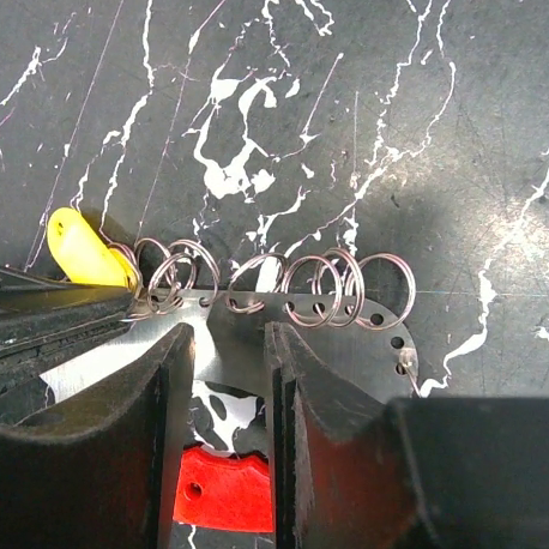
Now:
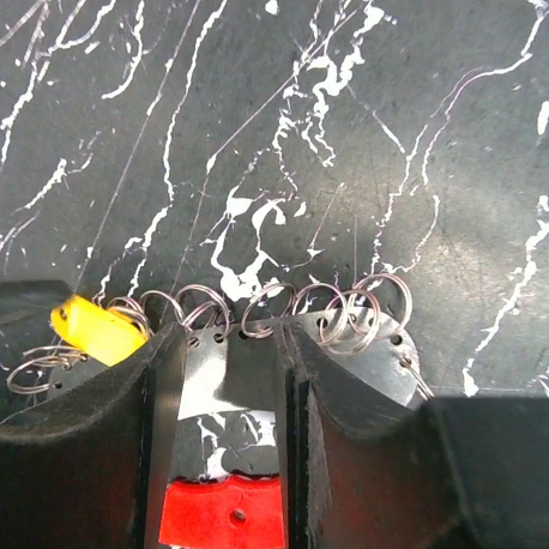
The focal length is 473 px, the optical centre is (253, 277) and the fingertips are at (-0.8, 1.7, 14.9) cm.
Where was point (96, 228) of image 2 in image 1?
[73, 123]
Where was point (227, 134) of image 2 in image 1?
[211, 5]
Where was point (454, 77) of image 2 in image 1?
out of view
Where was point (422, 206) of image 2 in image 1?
[436, 77]
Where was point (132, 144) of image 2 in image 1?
[109, 24]
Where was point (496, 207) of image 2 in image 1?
[528, 73]
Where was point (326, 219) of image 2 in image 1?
[322, 99]
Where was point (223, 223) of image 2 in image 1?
[207, 109]
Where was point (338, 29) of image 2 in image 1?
out of view
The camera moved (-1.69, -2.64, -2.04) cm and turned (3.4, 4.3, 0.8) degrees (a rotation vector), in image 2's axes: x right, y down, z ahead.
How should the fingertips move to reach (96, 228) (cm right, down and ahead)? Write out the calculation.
In image 1: (73, 123)
Lens distortion: small
Without the rotation = (73, 123) rotated by (-3.4, -4.3, -0.8) degrees = (33, 152)
Shift in y = 152 - 228 = -76 px
Pixels from centre = 152 - 277 = -125 px
Depth = (focal length * move down - pixels from centre * move ahead) / shift = (473 * (-2.64) - (-125) * (-2.04)) / (-76) = (-1248.72 - 255) / (-76) = -1503.72 / (-76) = 19.8 cm
Right of the camera = (x - centre x) * depth / focal length = (96 - 253) * 19.8 / 473 = -6.6 cm
Down from the camera = (y - centre y) * depth / focal length = (228 - 277) * 19.8 / 473 = -2.1 cm
From the fingertips = (right, down, depth) - fingertips = (-6.6, -2.1, 19.8) - (-0.8, 1.7, 14.9) = (-5.8, -3.8, 4.9) cm
Is that point where the fingertips would close? no
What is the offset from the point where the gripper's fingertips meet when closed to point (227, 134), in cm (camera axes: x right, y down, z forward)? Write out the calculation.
In image 1: (211, 5)
Lens distortion: small
Without the rotation = (211, 5) rotated by (-3.4, -4.3, -0.8) degrees = (173, 40)
Shift in y = 40 - 134 = -94 px
Pixels from centre = 40 - 277 = -237 px
Depth = (focal length * move down - pixels from centre * move ahead) / shift = (473 * (-2.64) - (-237) * (-2.04)) / (-94) = (-1248.72 - 483.48) / (-94) = -1732.2 / (-94) = 18.4 cm
Right of the camera = (x - centre x) * depth / focal length = (227 - 253) * 18.4 / 473 = -1.0 cm
Down from the camera = (y - centre y) * depth / focal length = (134 - 277) * 18.4 / 473 = -5.6 cm
From the fingertips = (right, down, depth) - fingertips = (-1.0, -5.6, 18.4) - (-0.8, 1.7, 14.9) = (-0.2, -7.3, 3.5) cm
Is that point where the fingertips would close? no
